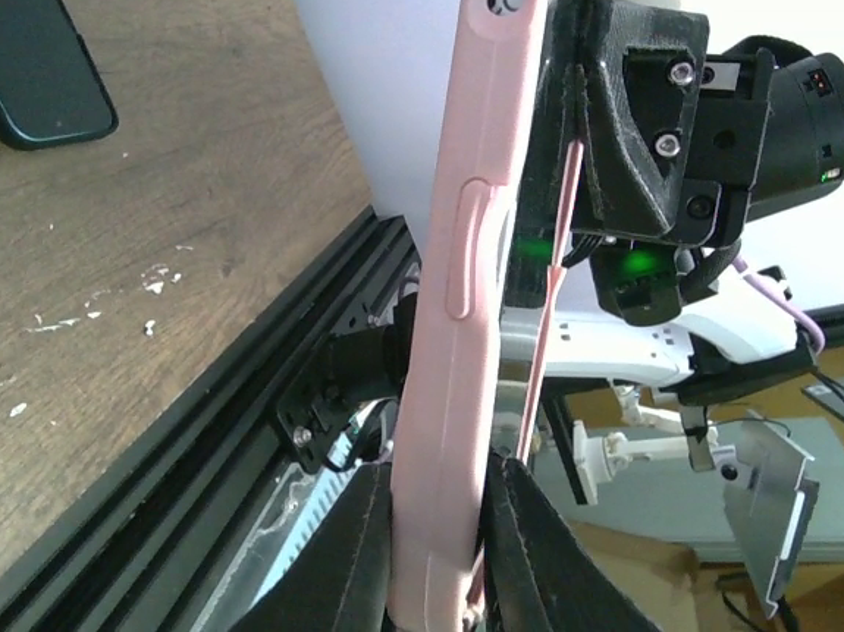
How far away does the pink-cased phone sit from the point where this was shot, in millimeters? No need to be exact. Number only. 80
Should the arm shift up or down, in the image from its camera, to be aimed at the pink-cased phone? up
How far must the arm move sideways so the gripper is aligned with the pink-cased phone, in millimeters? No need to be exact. right by 1
